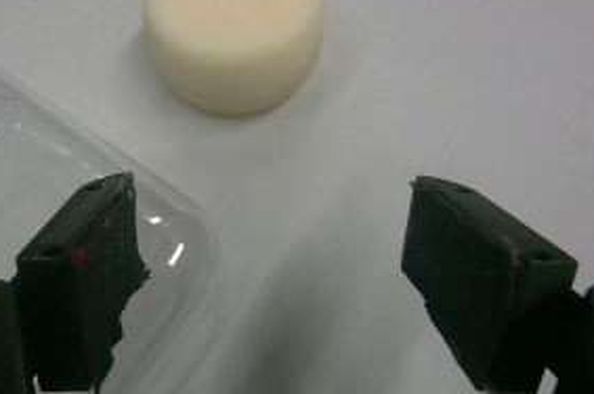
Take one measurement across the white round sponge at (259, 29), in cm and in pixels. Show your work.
Real size ≈ 6.0 cm
Endpoints: (145, 29), (322, 29)
Size in pixels = 322 - 145 = 177 px
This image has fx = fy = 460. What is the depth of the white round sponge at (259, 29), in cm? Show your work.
Depth = focal length * real size / size in pixels = 460 * 6.0 / 177 = 15.6 cm
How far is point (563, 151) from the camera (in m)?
0.163
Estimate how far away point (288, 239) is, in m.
0.157
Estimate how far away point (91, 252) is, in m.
0.076
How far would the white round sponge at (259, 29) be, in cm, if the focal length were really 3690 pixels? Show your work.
Depth = focal length * real size / size in pixels = 3690 * 6.0 / 177 = 125.1 cm
